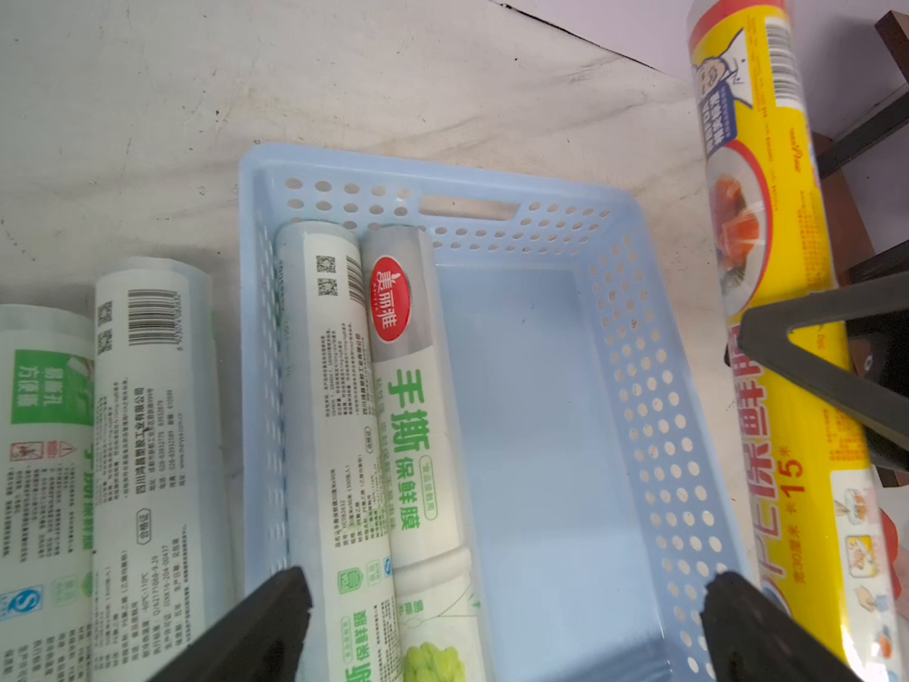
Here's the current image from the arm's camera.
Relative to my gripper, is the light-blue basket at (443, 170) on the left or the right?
Left

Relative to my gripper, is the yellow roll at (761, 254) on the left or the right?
Right

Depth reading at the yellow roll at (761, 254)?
16.7 cm

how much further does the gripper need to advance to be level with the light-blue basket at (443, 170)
20.0 cm

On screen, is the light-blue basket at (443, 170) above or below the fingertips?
Above

